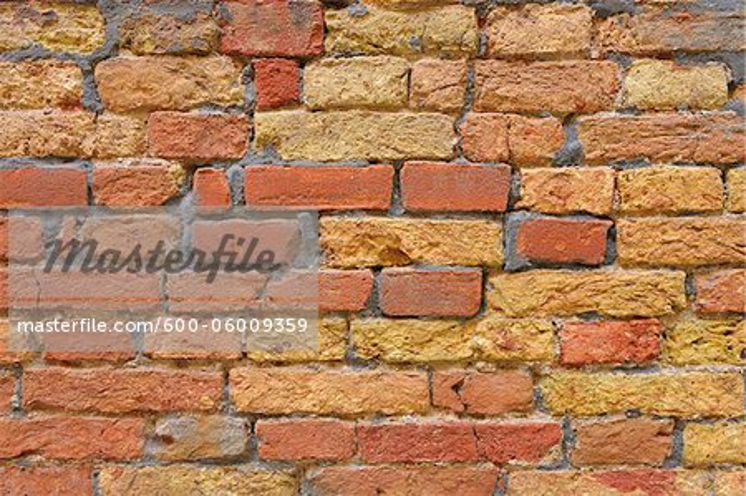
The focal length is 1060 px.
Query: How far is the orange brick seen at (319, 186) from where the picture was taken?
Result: The depth is 1.34 m.
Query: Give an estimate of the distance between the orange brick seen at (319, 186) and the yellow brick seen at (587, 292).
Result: About 0.37 m.
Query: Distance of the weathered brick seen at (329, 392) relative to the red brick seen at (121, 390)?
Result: Straight line: 0.26 m.
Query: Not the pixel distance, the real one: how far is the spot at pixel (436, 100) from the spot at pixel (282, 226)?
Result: 0.25 m or so.
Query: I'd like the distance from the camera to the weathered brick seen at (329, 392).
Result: It's 1.35 m away.
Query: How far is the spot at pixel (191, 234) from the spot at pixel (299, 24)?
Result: approx 0.30 m
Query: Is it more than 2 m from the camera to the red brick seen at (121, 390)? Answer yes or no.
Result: No.
